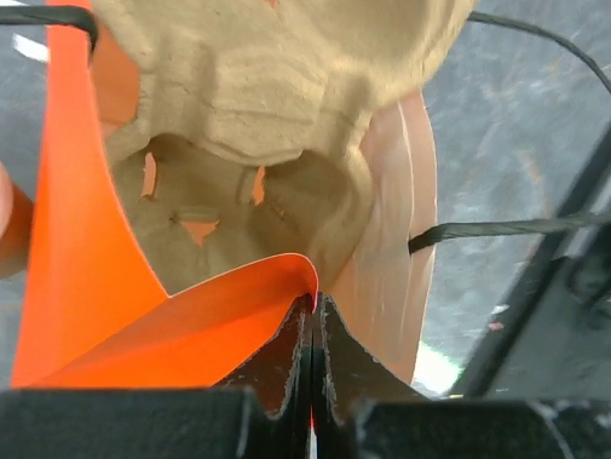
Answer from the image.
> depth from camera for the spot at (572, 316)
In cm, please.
Roughly 38.3 centimetres
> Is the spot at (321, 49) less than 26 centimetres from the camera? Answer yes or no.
Yes
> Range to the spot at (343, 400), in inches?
Roughly 2.8 inches
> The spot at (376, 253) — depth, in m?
Roughly 0.158 metres
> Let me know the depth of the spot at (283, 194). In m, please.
Roughly 0.179 metres
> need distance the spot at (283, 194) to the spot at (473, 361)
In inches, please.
Roughly 10.5 inches
